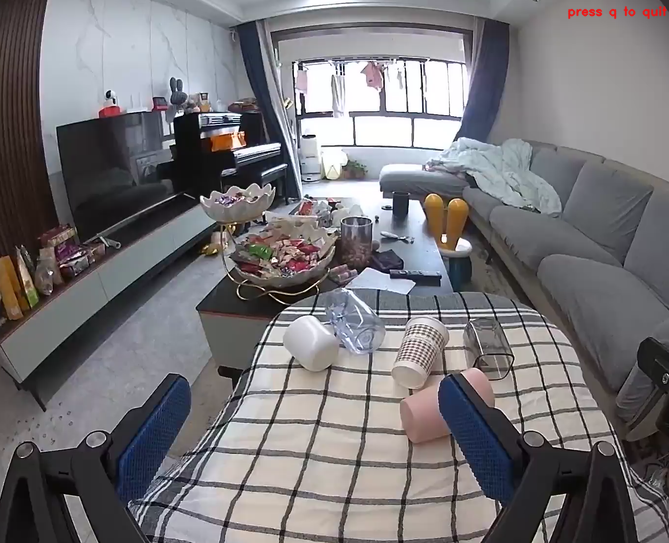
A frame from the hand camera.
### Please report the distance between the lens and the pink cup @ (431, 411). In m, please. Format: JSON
{"value_m": 0.300}

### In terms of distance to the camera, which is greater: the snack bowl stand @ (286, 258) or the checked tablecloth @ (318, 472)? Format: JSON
{"value": "snack bowl stand"}

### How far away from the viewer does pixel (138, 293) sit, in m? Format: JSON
{"value_m": 1.593}

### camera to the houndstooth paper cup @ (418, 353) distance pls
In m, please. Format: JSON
{"value_m": 0.388}

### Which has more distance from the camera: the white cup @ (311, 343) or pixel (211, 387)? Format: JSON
{"value": "pixel (211, 387)"}

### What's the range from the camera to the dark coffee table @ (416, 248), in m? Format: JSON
{"value_m": 1.078}

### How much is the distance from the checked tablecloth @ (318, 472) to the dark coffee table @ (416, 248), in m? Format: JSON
{"value_m": 0.911}

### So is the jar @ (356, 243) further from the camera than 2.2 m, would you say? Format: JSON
{"value": false}

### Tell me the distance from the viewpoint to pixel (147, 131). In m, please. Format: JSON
{"value_m": 1.656}

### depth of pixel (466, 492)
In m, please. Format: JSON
{"value_m": 0.245}

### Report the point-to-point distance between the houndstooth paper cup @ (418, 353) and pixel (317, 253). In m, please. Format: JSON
{"value_m": 0.477}

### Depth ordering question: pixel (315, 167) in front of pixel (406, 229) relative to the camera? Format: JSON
{"value": false}

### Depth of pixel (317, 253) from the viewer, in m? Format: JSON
{"value_m": 0.808}

